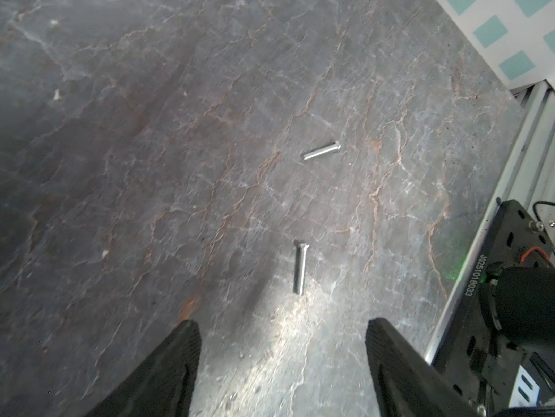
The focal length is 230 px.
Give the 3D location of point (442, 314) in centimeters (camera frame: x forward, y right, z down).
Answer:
(19.9, 14.1, 8.5)

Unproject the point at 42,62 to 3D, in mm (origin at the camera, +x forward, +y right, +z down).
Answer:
(140, -143, -83)

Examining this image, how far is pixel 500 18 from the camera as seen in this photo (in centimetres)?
30.5

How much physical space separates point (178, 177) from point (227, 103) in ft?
0.210

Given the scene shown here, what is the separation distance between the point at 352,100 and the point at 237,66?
105mm

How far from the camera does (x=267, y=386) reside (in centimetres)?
14.9

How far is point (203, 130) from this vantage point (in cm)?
16.4

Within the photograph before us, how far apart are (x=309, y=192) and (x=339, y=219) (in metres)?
0.032

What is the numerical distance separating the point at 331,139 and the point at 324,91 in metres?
0.043

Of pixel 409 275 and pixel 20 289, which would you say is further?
pixel 409 275

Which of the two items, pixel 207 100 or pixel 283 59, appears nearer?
pixel 207 100

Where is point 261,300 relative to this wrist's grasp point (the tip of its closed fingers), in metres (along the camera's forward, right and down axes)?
(0.060, -0.011, 0.009)

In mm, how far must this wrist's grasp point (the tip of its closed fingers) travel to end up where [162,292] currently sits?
82

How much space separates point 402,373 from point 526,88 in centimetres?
47.5

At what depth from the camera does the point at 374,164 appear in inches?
8.06

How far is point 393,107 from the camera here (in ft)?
0.734

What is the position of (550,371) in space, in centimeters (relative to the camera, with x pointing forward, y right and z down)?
(22.3, 26.1, 14.6)

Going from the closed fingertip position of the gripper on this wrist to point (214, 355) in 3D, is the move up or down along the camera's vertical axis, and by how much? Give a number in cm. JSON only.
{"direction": "down", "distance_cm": 3.5}

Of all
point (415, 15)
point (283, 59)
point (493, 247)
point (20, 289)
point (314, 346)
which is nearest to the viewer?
point (20, 289)

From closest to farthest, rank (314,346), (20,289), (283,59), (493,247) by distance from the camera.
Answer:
(20,289), (314,346), (283,59), (493,247)

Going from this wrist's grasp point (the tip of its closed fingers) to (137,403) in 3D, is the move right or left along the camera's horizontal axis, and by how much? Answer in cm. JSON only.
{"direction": "left", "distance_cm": 3.7}

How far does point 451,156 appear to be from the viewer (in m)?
0.237

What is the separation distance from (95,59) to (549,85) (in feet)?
1.758

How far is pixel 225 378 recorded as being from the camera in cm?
14.3

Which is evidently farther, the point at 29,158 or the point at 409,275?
the point at 409,275

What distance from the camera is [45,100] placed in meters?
0.138

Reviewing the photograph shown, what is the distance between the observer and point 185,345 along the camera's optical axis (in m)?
0.085
